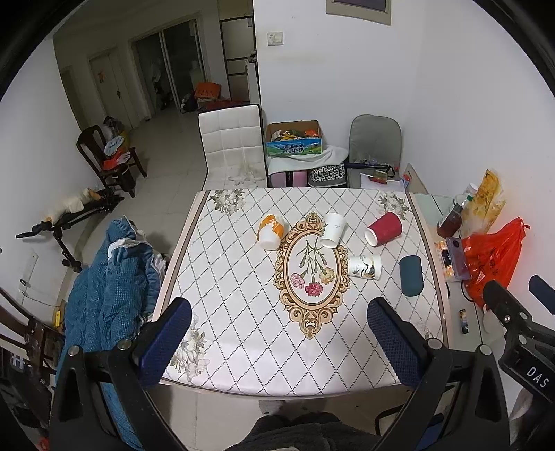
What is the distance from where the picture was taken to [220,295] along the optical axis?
1.701 feet

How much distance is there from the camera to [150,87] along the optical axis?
3.013m

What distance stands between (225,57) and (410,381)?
12.865 ft

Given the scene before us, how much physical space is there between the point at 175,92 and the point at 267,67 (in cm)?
330.9

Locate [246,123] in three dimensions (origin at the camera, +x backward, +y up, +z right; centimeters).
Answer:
(-109.7, 64.6, -18.9)

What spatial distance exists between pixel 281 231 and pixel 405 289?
0.371 m

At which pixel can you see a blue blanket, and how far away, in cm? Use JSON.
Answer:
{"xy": [111, 278], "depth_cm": 74.7}

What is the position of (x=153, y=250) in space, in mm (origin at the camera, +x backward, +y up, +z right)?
(-970, -80, -652)

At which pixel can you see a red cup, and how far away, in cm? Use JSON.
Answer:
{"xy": [384, 228], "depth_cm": 54.5}

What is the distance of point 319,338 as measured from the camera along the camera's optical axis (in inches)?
17.37

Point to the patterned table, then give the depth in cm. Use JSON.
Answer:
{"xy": [243, 333], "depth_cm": 45.7}

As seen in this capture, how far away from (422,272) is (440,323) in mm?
160

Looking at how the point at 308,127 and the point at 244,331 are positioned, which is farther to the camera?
the point at 308,127

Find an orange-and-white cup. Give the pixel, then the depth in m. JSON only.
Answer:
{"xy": [271, 227], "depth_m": 0.561}

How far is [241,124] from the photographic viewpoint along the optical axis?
1100 millimetres

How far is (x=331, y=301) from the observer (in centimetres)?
49.5

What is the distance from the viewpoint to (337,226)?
0.570 meters

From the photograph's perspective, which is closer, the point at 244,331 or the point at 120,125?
the point at 244,331

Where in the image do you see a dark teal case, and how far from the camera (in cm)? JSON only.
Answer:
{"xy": [410, 275], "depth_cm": 46.8}

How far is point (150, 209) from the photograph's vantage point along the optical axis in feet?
5.505

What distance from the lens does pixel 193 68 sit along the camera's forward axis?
2695 millimetres

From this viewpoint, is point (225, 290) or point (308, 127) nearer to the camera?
point (225, 290)

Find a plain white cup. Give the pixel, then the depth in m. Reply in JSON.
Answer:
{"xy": [333, 230], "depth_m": 0.563}
